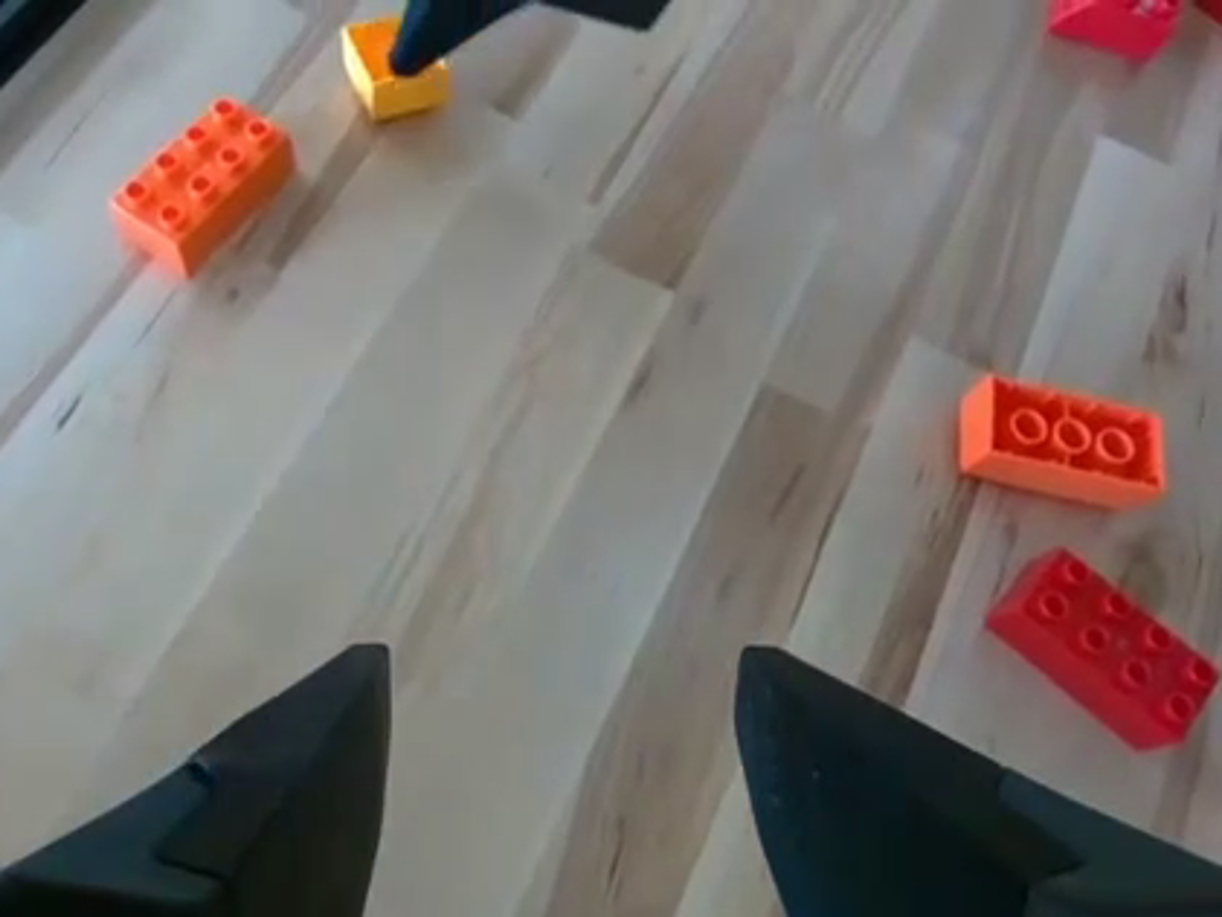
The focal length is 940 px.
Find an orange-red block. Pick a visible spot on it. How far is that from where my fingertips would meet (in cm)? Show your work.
Where the fingertips would meet: pixel (581, 695), depth: about 11.0 cm
Orange-red block: pixel (1063, 445), depth: about 32.7 cm
Forward = object depth - fingertip depth = 32.7 - 11.0 = 21.7 cm
Right of the fingertips: about 18.9 cm
Down from the fingertips: about -4.9 cm
Straight-line distance = sqrt(forward^2 + right^2 + down^2) = sqrt(21.7^2 + 18.9^2 + (-4.9)^2) = 29.2 cm
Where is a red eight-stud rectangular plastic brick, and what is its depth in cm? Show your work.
Location: (1110, 654)
Edges: (1071, 694), (1140, 608)
Apparent size = sqrt((1140 - 1071)^2 + (694 - 608)^2) = 110 px
Actual size: about 3.6 cm
Distance = focal length * actual size / apparent size = 940 * 3.6 / 110 = 30.8 cm
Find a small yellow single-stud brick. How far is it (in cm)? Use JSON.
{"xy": [413, 97], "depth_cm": 37.4}
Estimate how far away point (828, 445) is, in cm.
34.5
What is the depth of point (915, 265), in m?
0.375
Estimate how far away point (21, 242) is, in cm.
34.7
